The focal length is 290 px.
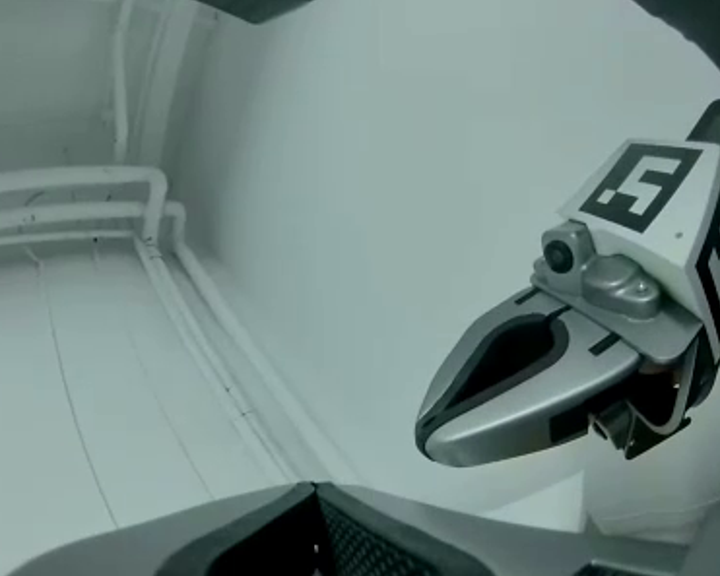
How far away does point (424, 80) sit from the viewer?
951 millimetres

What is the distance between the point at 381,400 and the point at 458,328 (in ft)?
1.366

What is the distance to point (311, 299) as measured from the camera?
1.303 metres

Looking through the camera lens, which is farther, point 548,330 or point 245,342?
point 245,342

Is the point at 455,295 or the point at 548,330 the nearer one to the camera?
the point at 548,330

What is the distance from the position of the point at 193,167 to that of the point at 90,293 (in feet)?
3.780

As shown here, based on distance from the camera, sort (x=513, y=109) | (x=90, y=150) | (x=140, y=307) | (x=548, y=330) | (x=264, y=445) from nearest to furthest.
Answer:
(x=548, y=330) < (x=513, y=109) < (x=264, y=445) < (x=140, y=307) < (x=90, y=150)

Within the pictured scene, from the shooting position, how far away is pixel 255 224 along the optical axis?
149.8 cm

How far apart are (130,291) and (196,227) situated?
2.493 feet

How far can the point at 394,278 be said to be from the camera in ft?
3.505

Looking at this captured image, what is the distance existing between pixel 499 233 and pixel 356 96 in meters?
0.765

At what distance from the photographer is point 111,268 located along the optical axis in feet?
4.217

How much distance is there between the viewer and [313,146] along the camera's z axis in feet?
4.068

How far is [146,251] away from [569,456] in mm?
2138

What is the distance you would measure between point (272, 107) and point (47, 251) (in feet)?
4.847

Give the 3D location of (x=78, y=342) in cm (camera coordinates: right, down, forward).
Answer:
(-118.7, 18.5, 89.4)

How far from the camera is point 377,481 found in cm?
103.1

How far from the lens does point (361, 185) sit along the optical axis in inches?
44.20

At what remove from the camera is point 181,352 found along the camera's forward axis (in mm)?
1141

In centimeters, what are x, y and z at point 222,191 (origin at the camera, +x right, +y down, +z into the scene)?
(-81.3, -61.5, 165.3)

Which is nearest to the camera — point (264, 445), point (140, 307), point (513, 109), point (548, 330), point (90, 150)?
point (548, 330)

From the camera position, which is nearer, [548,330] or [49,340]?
[548,330]

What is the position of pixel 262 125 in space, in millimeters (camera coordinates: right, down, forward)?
(-472, -862, 1411)
